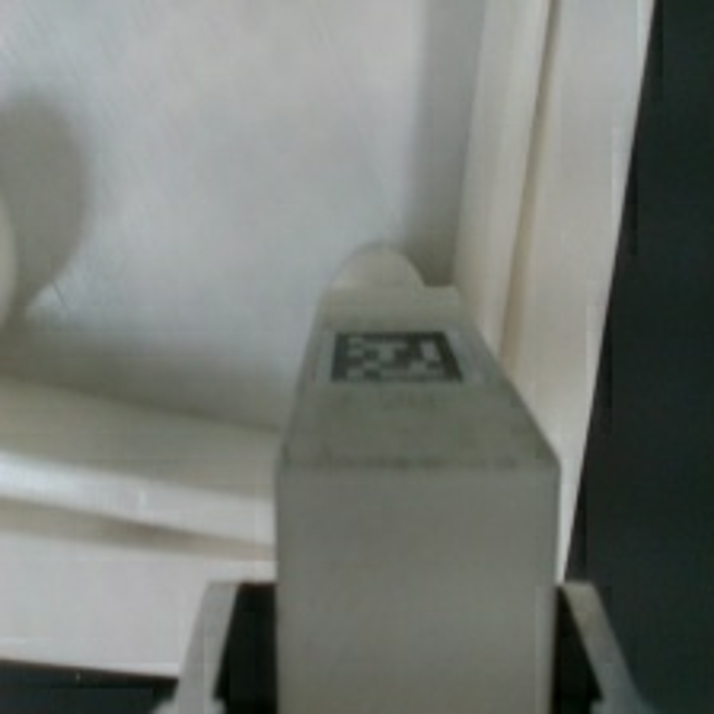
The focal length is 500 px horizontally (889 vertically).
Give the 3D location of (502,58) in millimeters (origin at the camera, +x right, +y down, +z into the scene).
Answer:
(32, -37, 114)

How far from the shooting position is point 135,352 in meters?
0.139

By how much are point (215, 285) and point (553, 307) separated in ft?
0.286

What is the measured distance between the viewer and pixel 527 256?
11.5cm

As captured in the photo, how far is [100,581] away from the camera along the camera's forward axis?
0.397 feet

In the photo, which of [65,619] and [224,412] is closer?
[65,619]

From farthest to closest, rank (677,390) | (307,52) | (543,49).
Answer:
(677,390)
(307,52)
(543,49)

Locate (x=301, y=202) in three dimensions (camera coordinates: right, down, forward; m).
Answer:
(-0.016, -0.023, 0.136)

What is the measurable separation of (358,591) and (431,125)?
0.092 metres

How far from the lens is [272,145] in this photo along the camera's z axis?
133 mm

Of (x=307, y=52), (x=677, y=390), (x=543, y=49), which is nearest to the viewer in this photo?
(x=543, y=49)

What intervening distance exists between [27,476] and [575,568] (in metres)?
0.154

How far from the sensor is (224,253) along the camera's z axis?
0.449ft

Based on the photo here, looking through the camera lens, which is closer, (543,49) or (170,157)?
(543,49)

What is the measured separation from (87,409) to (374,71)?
0.092 meters

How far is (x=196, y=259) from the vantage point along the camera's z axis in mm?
136

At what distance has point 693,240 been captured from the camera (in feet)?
0.479

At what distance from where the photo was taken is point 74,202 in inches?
5.20

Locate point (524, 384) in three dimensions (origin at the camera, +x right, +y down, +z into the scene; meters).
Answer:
(0.039, 0.004, 0.121)

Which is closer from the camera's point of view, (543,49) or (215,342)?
(543,49)

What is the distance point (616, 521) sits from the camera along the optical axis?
0.160 metres

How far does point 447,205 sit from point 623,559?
0.089 meters
